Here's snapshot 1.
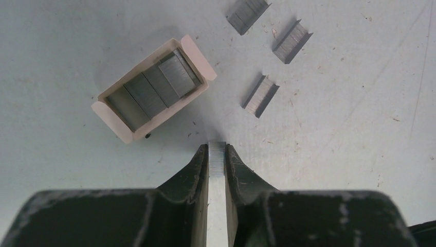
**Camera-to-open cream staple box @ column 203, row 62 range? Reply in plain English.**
The depth is 125mm.

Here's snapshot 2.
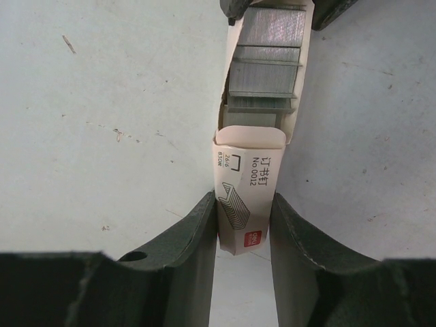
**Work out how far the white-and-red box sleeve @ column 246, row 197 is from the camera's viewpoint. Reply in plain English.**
126mm from the camera.

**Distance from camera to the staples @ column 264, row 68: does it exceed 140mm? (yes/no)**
No.

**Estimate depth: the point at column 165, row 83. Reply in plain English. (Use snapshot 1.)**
Estimated at 131mm.

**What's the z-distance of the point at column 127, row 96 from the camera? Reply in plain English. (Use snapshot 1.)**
Roughly 129mm from the viewpoint.

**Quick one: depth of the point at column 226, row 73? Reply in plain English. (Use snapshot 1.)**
Somewhere near 144mm.

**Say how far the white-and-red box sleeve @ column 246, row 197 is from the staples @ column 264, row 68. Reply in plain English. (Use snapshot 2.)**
Straight line: 53mm.

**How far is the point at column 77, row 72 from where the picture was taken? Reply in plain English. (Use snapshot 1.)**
I'd estimate 126mm.

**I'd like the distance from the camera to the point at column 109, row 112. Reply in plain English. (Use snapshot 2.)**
Close to 132mm.

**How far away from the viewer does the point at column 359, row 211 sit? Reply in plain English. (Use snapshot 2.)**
155mm.

